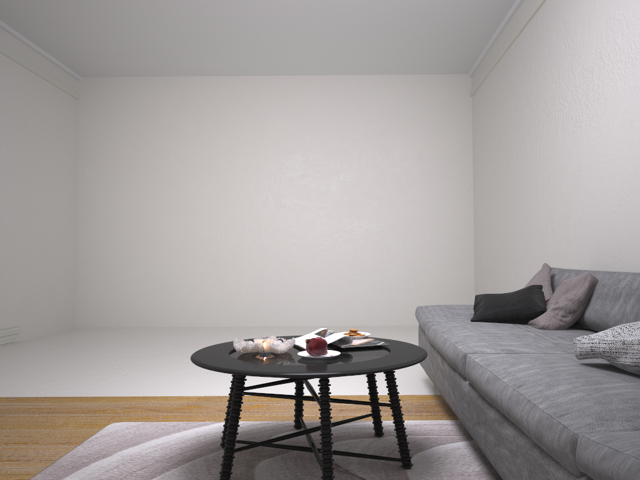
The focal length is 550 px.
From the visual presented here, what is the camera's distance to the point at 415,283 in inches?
277

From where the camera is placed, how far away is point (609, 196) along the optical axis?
344cm

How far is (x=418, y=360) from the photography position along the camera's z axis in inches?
79.8

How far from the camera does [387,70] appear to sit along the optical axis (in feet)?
22.9

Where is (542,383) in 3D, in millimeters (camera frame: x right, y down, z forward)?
(583, 415, 1609)

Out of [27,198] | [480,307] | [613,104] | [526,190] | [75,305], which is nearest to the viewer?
[480,307]

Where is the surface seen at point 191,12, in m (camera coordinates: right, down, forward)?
(-1.44, -2.19, 5.31)

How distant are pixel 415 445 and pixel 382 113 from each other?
5367mm

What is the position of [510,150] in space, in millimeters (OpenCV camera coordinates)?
(1663, -890, 5456)

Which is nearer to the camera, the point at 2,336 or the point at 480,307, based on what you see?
the point at 480,307

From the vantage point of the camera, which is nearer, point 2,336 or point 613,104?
point 613,104

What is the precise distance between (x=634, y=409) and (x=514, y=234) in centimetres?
421

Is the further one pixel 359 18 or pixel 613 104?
pixel 359 18

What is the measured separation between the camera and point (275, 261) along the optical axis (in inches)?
277

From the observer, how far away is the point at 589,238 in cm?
372

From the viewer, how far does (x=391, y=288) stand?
702 cm

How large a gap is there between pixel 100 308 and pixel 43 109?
248cm

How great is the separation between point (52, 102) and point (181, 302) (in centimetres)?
283

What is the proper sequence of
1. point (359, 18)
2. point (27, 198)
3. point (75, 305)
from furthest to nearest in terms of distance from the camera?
point (75, 305) > point (27, 198) > point (359, 18)

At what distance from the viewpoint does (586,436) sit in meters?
1.15

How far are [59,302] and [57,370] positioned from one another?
8.95ft

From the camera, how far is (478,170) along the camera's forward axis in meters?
6.78

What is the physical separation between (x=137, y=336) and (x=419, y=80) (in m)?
4.62
